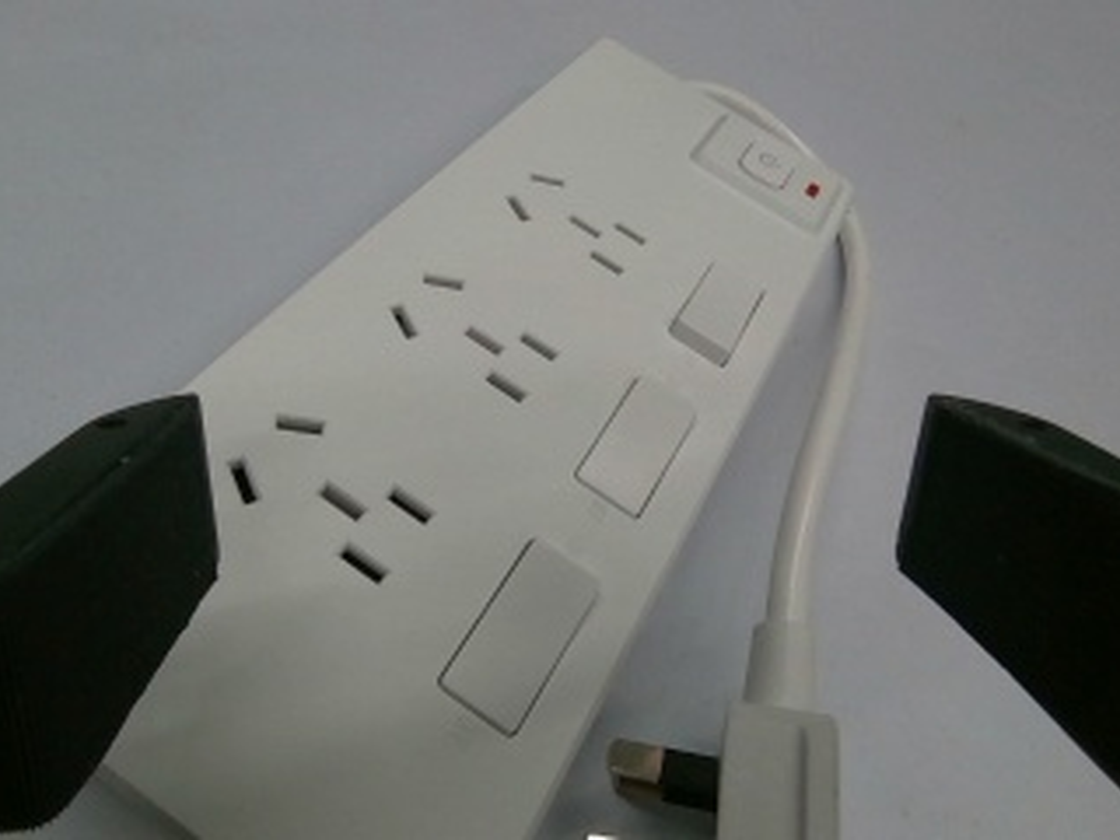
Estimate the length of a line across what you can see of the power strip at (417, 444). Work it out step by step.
Actual size ≈ 8.5 cm
Endpoints: (234, 351), (667, 572)
Size in pixels = √((667 − 234)² + (572 − 351)²) = 486 px
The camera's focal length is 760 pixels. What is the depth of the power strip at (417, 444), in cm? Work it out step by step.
Depth = focal length × actual size / size in pixels = 760 × 8.5 / 486 = 13.3 cm
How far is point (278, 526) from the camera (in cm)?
11.9
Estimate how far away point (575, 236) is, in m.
0.170
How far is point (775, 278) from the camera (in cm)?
17.9
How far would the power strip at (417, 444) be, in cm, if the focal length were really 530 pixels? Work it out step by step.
Depth = focal length × actual size / size in pixels = 530 × 8.5 / 486 = 9.3 cm
